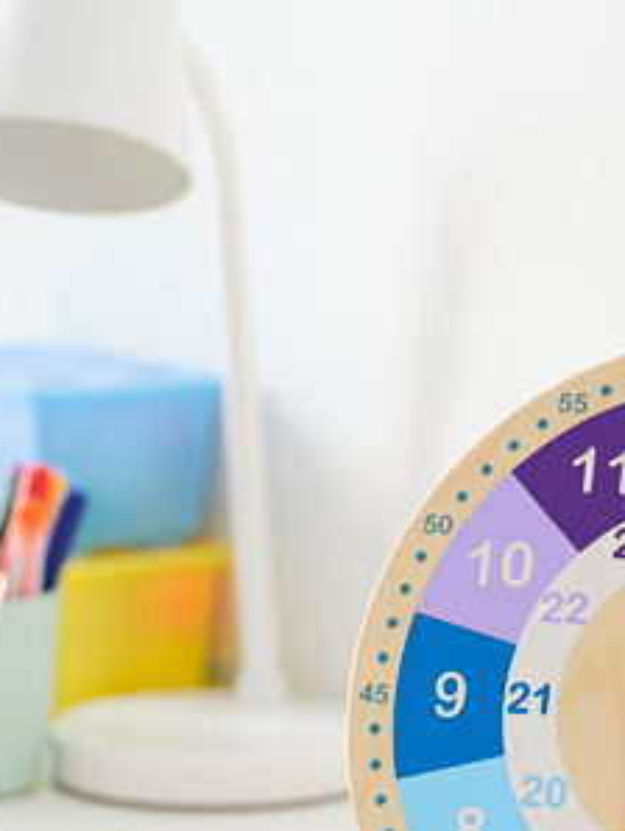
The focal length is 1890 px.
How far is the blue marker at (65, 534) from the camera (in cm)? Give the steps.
Opposite edges: (80, 490), (43, 589)
Real span across the line of sight ≈ 5.8 cm
Apparent span = sqrt((80 - 43)^2 + (589 - 490)^2) = 106 px
Distance = focal length * real span / apparent span = 1890 * 5.8 / 106 = 103.4 cm
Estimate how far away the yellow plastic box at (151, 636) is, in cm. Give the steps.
Opposite edges: (57, 630), (220, 631)
Real span across the line of sight ≈ 10.2 cm
Apparent span = sqrt((220 - 57)^2 + (631 - 630)^2) = 163 px
Distance = focal length * real span / apparent span = 1890 * 10.2 / 163 = 118.3 cm
